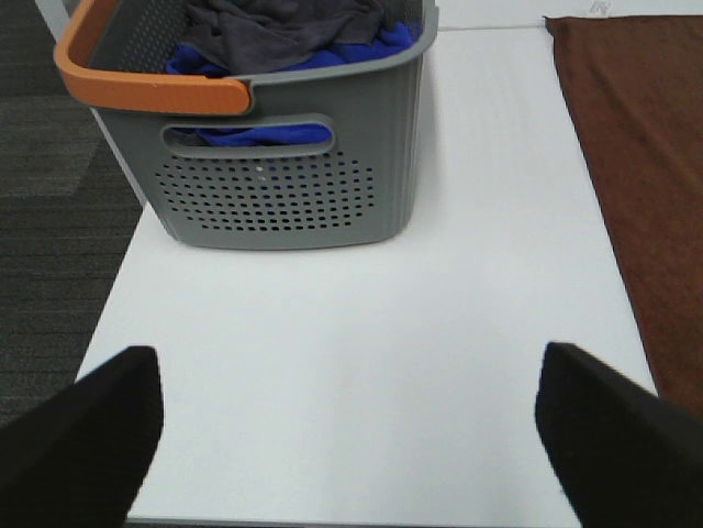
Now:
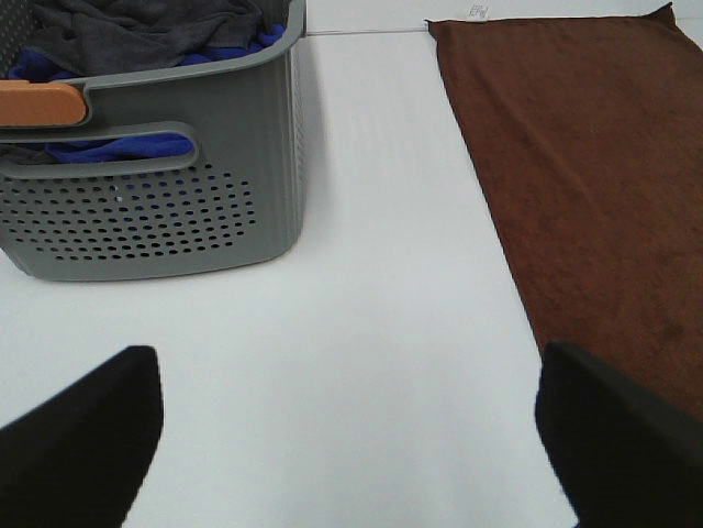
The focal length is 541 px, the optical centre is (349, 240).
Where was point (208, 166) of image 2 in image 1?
[340, 153]
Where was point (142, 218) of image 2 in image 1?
[278, 196]
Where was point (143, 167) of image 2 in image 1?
[286, 152]
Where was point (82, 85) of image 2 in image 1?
[249, 81]
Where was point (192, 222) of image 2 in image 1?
[319, 202]
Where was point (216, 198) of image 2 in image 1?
[343, 182]
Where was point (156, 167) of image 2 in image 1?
[297, 153]
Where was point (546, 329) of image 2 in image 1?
[652, 327]
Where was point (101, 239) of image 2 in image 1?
[241, 212]
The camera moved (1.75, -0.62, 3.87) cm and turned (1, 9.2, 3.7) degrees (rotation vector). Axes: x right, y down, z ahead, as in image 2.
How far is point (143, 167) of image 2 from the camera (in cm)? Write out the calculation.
In image 1: (286, 152)
Lens distortion: small
Without the rotation = (286, 152) rotated by (-1, -9.2, -3.7) degrees = (190, 166)
Parallax in x = 190 - 143 = 47 px
Pixels from centre = 190 - 349 = -159 px
Depth = (focal length · move right - pixels from centre · move ahead) / parallax = (541 · 1.75 - (-159) · 3.87) / 47 = (946.75 - (-615.33)) / 47 = 1562.08 / 47 = 33.2 cm
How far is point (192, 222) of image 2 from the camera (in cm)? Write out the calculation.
In image 1: (319, 202)
Lens distortion: small
Without the rotation = (319, 202) rotated by (-1, -9.2, -3.7) degrees = (228, 216)
Parallax in x = 228 - 192 = 36 px
Pixels from centre = 228 - 349 = -121 px
Depth = (focal length · move right - pixels from centre · move ahead) / parallax = (541 · 1.75 - (-121) · 3.87) / 36 = (946.75 - (-468.27)) / 36 = 1415.02 / 36 = 39.3 cm
